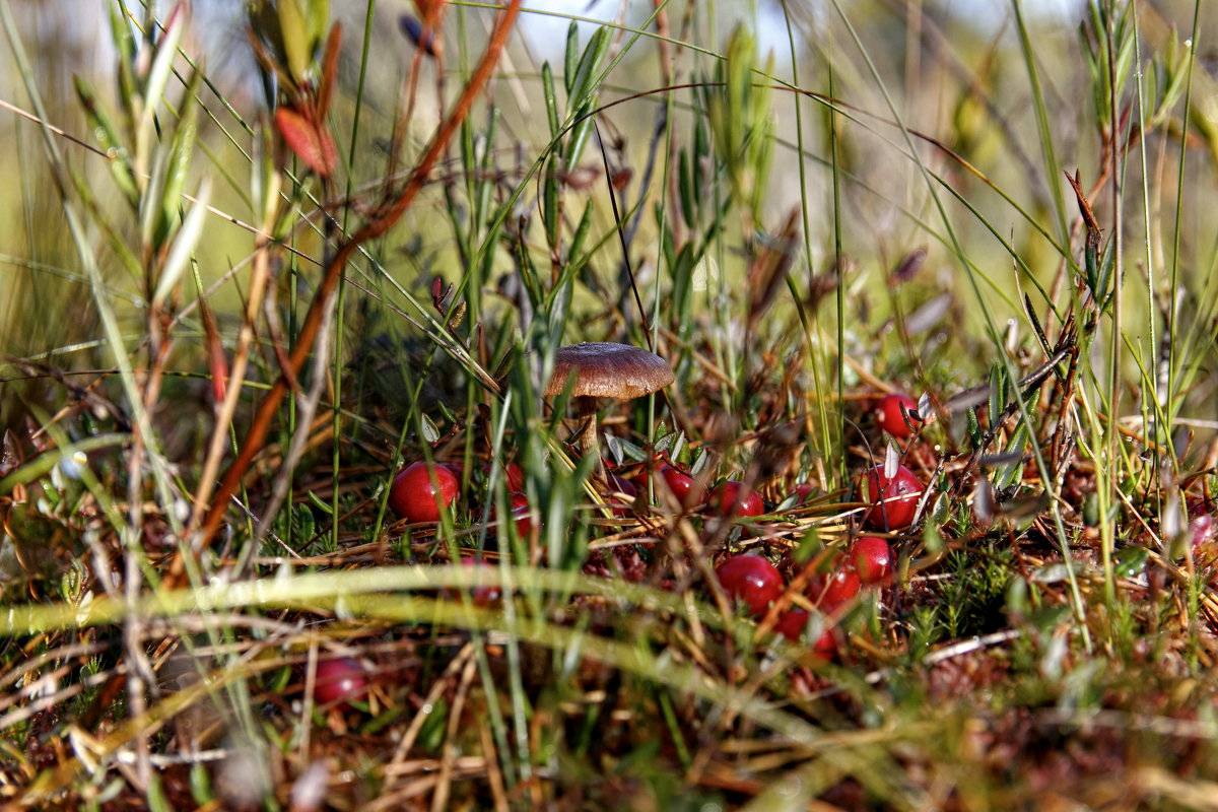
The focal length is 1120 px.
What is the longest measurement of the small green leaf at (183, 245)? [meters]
Best guess, 0.020 m.

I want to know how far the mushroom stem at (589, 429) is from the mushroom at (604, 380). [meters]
Estimated: 0.028 m.

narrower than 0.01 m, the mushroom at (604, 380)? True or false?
false

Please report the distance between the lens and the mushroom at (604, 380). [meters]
The mushroom at (604, 380) sits about 0.215 m away.

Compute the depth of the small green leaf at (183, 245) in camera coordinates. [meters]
0.158 m from the camera.

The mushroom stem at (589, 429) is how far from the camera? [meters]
Somewhere near 0.241 m.

